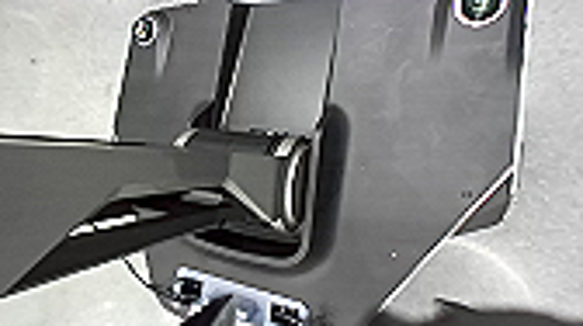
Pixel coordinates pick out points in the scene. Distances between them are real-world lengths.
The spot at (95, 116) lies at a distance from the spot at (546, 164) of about 120.6 cm.
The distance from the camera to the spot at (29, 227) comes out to 14.4 cm.
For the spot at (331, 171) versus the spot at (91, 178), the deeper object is the spot at (331, 171).
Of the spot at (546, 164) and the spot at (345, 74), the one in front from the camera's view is the spot at (345, 74).
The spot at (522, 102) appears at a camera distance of 35.1 cm.
